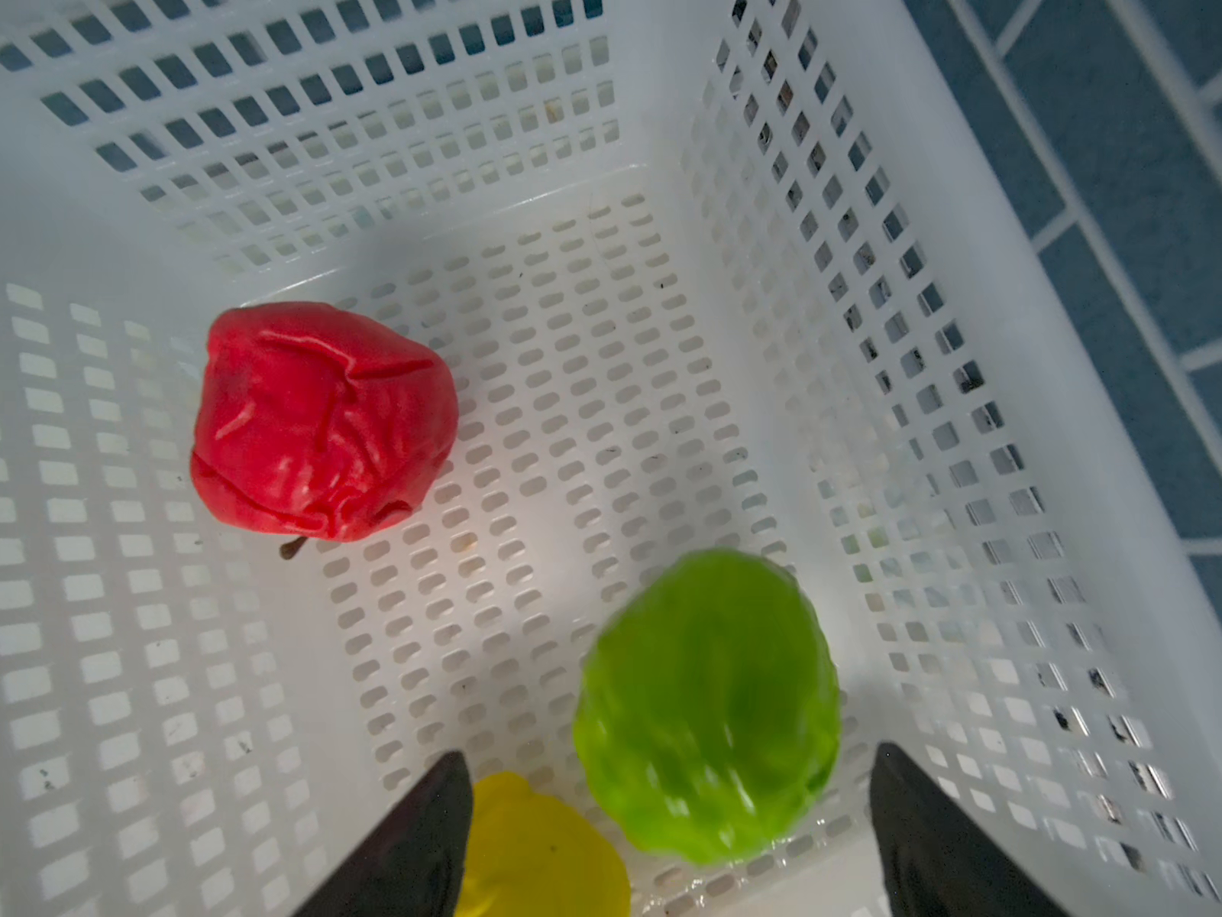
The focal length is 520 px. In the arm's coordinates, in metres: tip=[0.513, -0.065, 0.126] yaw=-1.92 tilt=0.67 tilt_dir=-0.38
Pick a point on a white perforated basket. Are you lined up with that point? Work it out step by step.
White perforated basket: pixel (315, 119)
Going straight down, the gripper lands at: (652, 719)
Error right in the picture ≈ -0.115 m
Error up in the picture ≈ 0.171 m
Picture right, in the arm's axes = (cos(yaw), sin(yaw)) = (cos(-1.92), sin(-1.92)) = (-0.342, -0.940)
Picture up, in the arm's axes = (-sin(yaw), cos(yaw)) = (0.940, -0.342)
Move = error right × picture right + error up × picture up = -0.115 × (-0.342, -0.940) + 0.171 × (0.940, -0.342) = (0.200, 0.050) m
Target = tip + move = (0.513, -0.065) + (0.200, 0.050) = (0.713, -0.015) m
Distance to move = √(0.200² + 0.050²) = 0.206 m
Lined up (within 0.02 m)? 0.206 ≥ 0.02, so no
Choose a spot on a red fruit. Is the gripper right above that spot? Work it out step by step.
Red fruit: pixel (322, 421)
Going straight down, the gripper lands at: (652, 719)
Error right in the picture ≈ -0.091 m
Error up in the picture ≈ 0.070 m
Picture right, in the arm's axes = (cos(yaw), sin(yaw)) = (cos(-1.92), sin(-1.92)) = (-0.342, -0.940)
Picture up, in the arm's axes = (-sin(yaw), cos(yaw)) = (0.940, -0.342)
Move = error right × picture right + error up × picture up = -0.091 × (-0.342, -0.940) + 0.070 × (0.940, -0.342) = (0.097, 0.062) m
Target = tip + move = (0.513, -0.065) + (0.097, 0.062) = (0.610, -0.003) m
Distance to move = √(0.097² + 0.062²) = 0.115 m
Lined up (within 0.02 m)? 0.115 ≥ 0.02, so no
